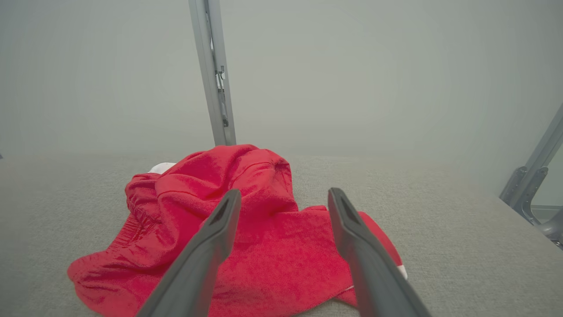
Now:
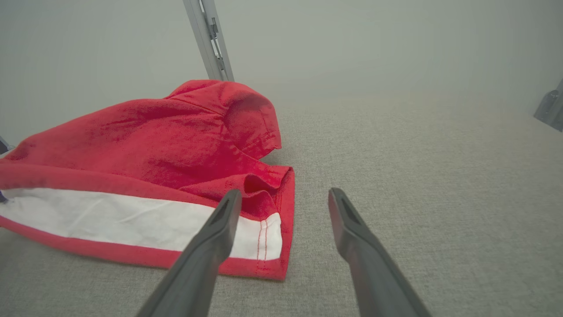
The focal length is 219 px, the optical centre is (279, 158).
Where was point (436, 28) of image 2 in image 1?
[418, 102]
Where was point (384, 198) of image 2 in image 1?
hidden
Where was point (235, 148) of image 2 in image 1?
hidden
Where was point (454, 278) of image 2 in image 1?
out of view
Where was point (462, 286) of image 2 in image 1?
out of view
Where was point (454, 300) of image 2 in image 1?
out of view
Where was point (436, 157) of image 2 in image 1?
[409, 241]
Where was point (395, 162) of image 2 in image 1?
hidden
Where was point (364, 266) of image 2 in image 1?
on the gripper
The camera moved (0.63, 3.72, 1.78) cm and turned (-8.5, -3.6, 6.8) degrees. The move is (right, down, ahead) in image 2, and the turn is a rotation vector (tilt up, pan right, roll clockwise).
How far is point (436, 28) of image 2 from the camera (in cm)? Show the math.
Match in image 1: (418, 102)
Lens distortion: too large to triangulate
Depth: about 51.8 cm
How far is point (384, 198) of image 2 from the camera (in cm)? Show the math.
Match in image 1: hidden, so can't triangulate
Depth: about 17.8 cm
